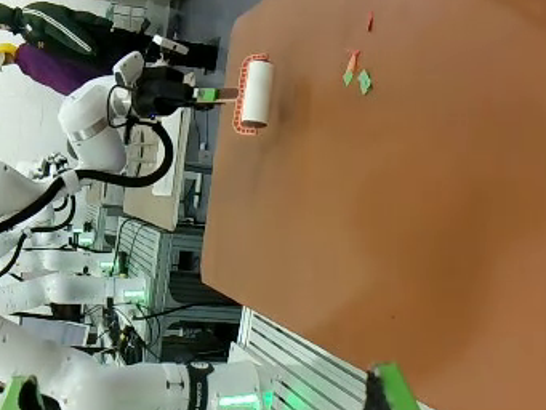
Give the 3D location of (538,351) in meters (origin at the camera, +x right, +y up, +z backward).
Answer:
(0.234, -0.123, -0.458)

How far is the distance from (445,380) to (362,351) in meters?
0.165

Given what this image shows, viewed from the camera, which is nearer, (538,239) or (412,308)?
(538,239)

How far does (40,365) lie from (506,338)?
2.520ft

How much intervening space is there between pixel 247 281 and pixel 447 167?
588 millimetres

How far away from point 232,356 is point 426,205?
0.700 metres

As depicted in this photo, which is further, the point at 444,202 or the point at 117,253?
the point at 117,253

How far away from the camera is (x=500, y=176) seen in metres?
0.534

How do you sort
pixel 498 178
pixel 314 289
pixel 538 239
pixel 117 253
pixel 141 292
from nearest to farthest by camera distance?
pixel 538 239
pixel 498 178
pixel 314 289
pixel 141 292
pixel 117 253

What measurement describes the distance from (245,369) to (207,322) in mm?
1262

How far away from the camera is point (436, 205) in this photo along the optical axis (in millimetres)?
622

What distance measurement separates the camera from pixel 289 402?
993 millimetres

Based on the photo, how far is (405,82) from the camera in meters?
0.700

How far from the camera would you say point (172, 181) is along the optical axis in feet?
6.830

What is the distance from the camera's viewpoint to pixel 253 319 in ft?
3.857

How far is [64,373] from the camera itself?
94.3 centimetres

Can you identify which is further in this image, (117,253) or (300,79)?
(117,253)

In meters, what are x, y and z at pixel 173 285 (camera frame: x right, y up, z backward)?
(-0.370, -0.302, -2.133)

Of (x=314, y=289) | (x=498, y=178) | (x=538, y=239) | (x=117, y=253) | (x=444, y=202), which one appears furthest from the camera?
(x=117, y=253)

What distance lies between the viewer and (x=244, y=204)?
119.0 cm

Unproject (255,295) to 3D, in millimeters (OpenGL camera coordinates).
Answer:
(-32, -168, -1072)

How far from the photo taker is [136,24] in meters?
4.659

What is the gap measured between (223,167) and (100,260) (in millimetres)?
1560
